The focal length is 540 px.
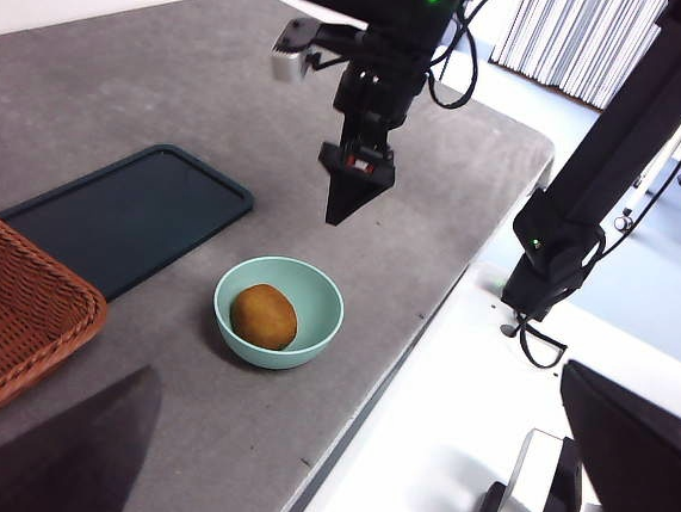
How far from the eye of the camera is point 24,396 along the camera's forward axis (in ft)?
1.46

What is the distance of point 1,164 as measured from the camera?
639 mm

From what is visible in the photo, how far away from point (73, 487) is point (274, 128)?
30.56 inches

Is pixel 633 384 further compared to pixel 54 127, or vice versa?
pixel 54 127

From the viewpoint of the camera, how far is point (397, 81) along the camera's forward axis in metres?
0.44

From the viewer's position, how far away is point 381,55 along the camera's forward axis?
0.43 m

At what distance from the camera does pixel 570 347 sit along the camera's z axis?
616 millimetres

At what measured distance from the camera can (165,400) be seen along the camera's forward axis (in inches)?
18.60

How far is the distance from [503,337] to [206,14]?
0.86 metres

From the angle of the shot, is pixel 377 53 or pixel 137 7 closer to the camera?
pixel 377 53

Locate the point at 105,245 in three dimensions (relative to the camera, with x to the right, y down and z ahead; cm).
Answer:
(-24.6, -1.1, 58.1)

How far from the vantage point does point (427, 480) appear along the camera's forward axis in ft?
1.54

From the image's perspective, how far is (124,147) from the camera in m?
0.71

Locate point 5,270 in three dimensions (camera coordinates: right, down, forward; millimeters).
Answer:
(-290, 12, 485)

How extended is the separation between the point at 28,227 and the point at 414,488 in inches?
18.15

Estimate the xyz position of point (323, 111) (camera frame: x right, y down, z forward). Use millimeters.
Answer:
(-28, -243, 909)

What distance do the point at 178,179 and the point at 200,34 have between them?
0.46m

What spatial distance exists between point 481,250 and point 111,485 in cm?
67.0

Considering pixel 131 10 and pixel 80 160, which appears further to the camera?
pixel 131 10

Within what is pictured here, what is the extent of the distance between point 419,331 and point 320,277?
0.439ft

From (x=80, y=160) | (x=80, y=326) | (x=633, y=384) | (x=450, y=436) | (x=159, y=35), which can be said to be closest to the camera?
(x=80, y=326)

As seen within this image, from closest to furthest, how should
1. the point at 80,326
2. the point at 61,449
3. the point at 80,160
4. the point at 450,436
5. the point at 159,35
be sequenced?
the point at 61,449 < the point at 80,326 < the point at 450,436 < the point at 80,160 < the point at 159,35

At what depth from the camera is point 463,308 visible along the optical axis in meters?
0.63
